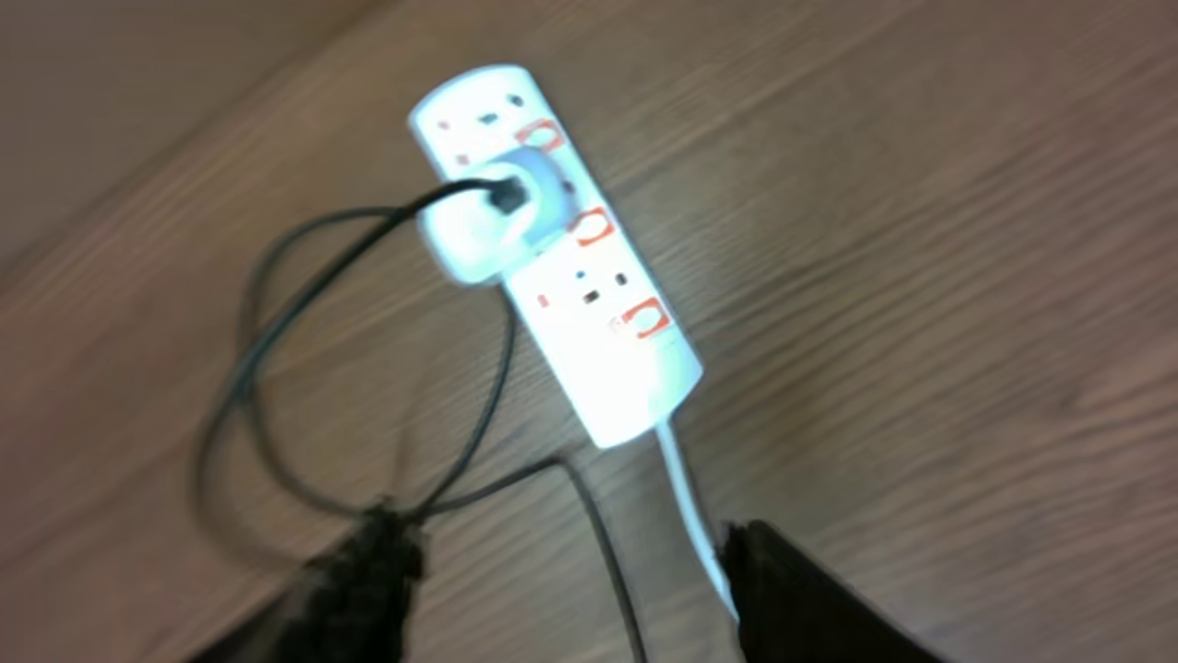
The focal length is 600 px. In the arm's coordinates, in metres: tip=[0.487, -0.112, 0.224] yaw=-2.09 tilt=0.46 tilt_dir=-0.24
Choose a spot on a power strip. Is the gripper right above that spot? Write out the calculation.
Power strip: at (582, 291)
Going straight down, the gripper lands at: (642, 402)
Gap right in the picture ≈ -0.031 m
Gap up in the picture ≈ 0.056 m
Picture right, in the arm's axes = (cos(yaw), sin(yaw)) = (cos(-2.09), sin(-2.09)) = (-0.496, -0.868)
Picture up, in the arm's axes = (-sin(yaw), cos(yaw)) = (0.868, -0.496)
Move = gap right · picture right + gap up · picture up = -0.031 · (-0.496, -0.868) + 0.056 · (0.868, -0.496) = (0.064, -0.001) m
New position = tip + move = (0.487, -0.112) + (0.064, -0.001) = (0.551, -0.113) m
Length of the move = √(0.064² + (-0.001)²) = 0.064 m
Lined up (within 0.02 m)? 0.064 ≥ 0.02, so no
